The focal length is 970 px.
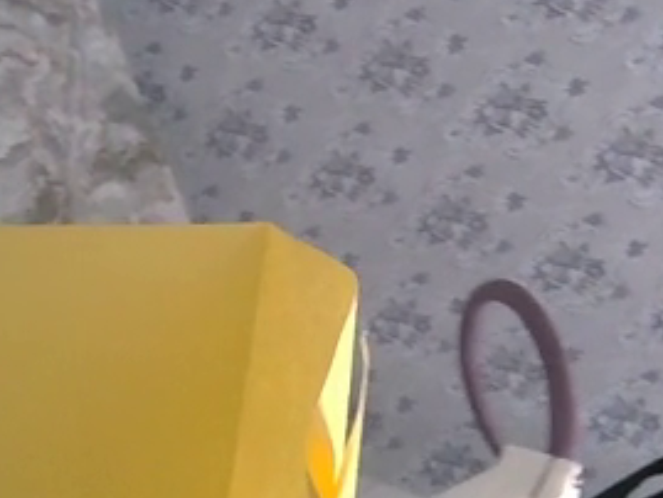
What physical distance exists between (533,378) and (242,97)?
295mm

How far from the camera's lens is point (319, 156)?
2.339ft

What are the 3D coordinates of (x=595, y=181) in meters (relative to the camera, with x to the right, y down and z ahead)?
(0.177, -0.045, 0.654)

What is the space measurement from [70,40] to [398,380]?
33.3cm

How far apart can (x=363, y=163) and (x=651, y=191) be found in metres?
0.199

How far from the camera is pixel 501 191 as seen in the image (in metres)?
0.675

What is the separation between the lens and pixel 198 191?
746mm

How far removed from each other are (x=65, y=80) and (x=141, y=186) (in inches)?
3.37

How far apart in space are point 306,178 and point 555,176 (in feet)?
0.589

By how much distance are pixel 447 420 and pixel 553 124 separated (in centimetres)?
22.7

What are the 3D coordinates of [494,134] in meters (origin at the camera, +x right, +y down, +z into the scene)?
(0.111, -0.078, 0.671)

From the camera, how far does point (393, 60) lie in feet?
2.248

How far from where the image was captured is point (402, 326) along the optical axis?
713mm

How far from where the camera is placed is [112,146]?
62.2 centimetres

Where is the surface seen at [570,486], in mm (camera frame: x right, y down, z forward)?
(50, 50, 203)

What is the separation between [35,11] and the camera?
23.49 inches

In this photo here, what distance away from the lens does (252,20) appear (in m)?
0.712

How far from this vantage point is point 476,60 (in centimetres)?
66.7
